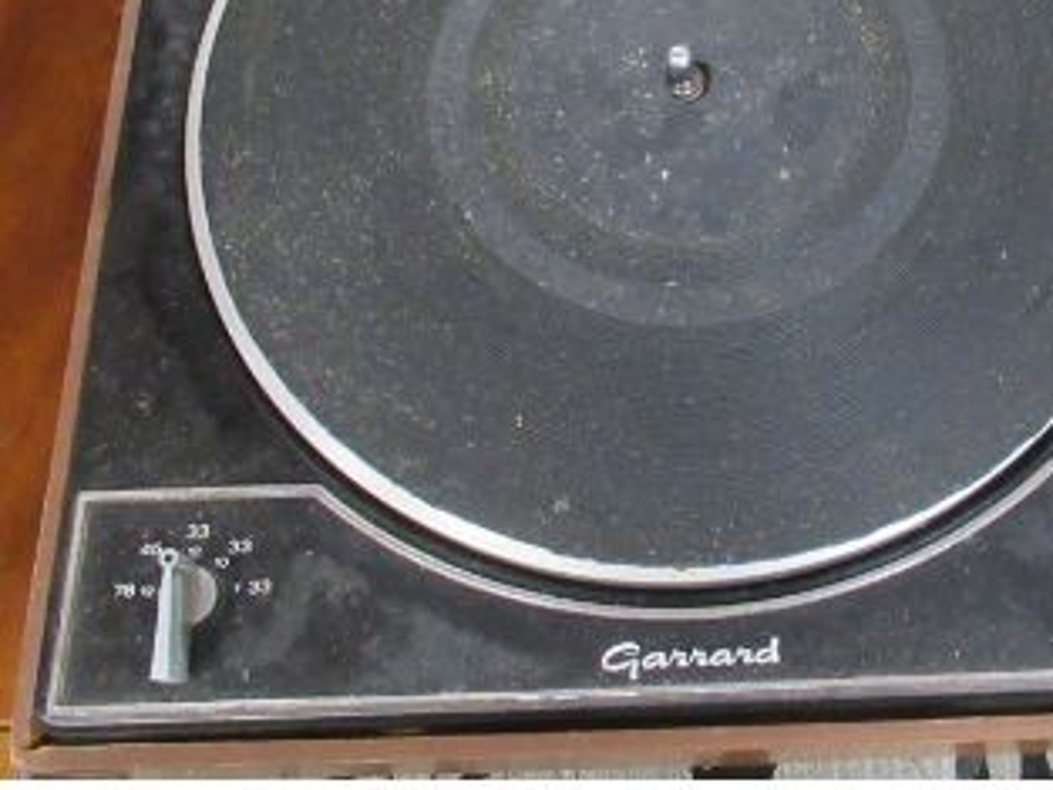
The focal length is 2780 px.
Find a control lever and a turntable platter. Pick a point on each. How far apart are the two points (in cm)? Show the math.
Control lever: pixel (179, 613), depth ≈ 68.8 cm
Turntable platter: pixel (681, 139), depth ≈ 74.2 cm
Offset in the image plane ≈ 17.0 cm
Depth offset = 74.2 - 68.8 = 5.4 cm
Distance = √(offset in the image plane² + depth offset²) = √(17.0² + 5.4²) = 17.8 cm
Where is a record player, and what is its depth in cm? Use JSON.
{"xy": [772, 223], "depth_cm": 72.7}
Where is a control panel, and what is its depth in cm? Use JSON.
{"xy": [903, 616], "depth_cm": 69.5}
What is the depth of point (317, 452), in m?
0.711
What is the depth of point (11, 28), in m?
0.802
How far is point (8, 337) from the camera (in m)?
0.768
